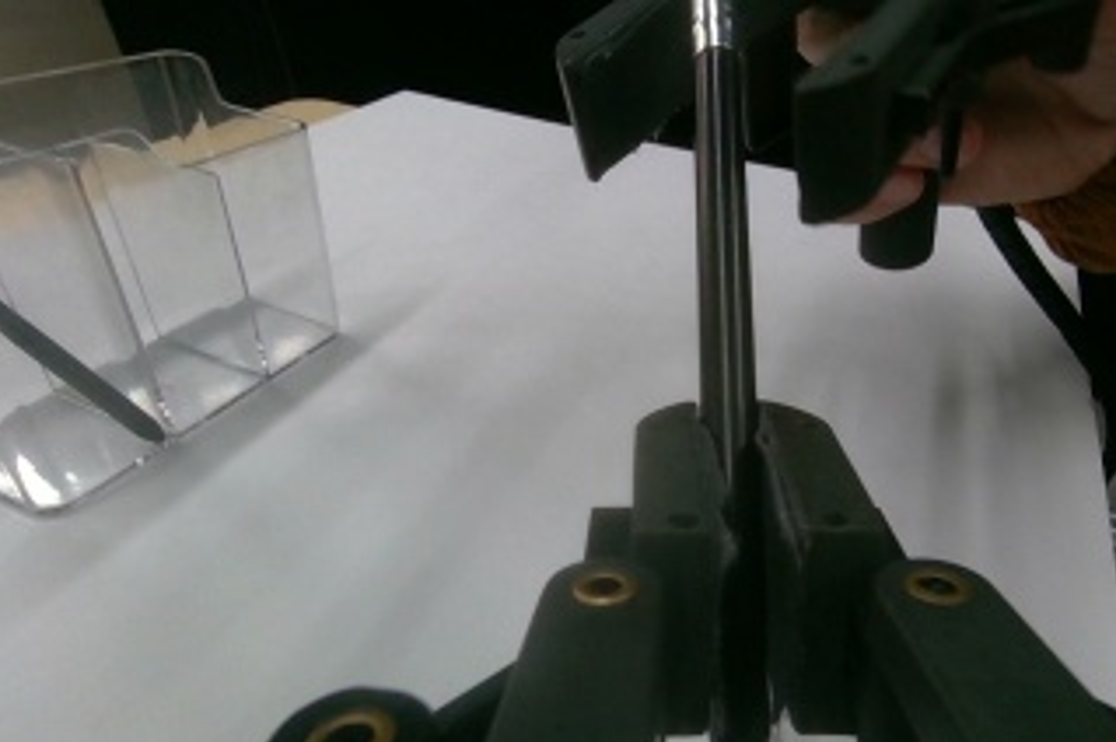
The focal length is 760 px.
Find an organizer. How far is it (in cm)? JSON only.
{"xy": [117, 201], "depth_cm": 21.0}
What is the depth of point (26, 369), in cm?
20.4
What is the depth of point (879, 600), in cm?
6.9
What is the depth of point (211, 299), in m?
0.250
